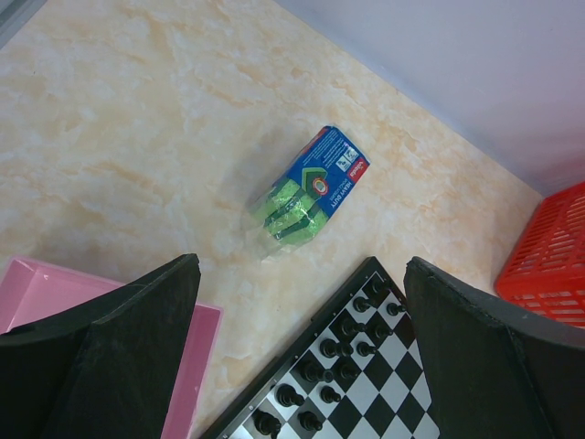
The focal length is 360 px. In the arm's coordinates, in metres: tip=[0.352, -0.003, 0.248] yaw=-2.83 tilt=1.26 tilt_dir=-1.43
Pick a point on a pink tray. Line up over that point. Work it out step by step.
Pink tray: at (37, 290)
Going straight down, the gripper lands at: (207, 304)
Error right in the image: about -0.125 m
Error up in the image: about 0.011 m
Image right, in the arm's axes = (cos(yaw), sin(yaw)) = (cos(-2.83), sin(-2.83)) = (-0.952, -0.307)
Image up, in the arm's axes = (-sin(yaw), cos(yaw)) = (0.307, -0.952)
Move = error right * image right + error up * image up = -0.125 * (-0.952, -0.307) + 0.011 * (0.307, -0.952) = (0.122, 0.028) m
Target = tip + move = (0.352, -0.003) + (0.122, 0.028) = (0.474, 0.025) m
Distance to move = sqrt(0.122^2 + 0.028^2) = 0.125 m
Already lined up (within 0.02 m)? 0.125 >= 0.02, so no
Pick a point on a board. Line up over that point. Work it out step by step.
Board: at (385, 402)
Going straight down, the gripper lands at: (207, 304)
Error right in the image: about 0.218 m
Error up in the image: about -0.088 m
Image right, in the arm's axes = (cos(yaw), sin(yaw)) = (cos(-2.83), sin(-2.83)) = (-0.952, -0.307)
Image up, in the arm's axes = (-sin(yaw), cos(yaw)) = (0.307, -0.952)
Move = error right * image right + error up * image up = 0.218 * (-0.952, -0.307) + (-0.088) * (0.307, -0.952) = (-0.235, 0.017) m
Target = tip + move = (0.352, -0.003) + (-0.235, 0.017) = (0.117, 0.014) m
Distance to move = sqrt((-0.235)^2 + 0.017^2) = 0.236 m
Already lined up (within 0.02 m)? 0.236 >= 0.02, so no
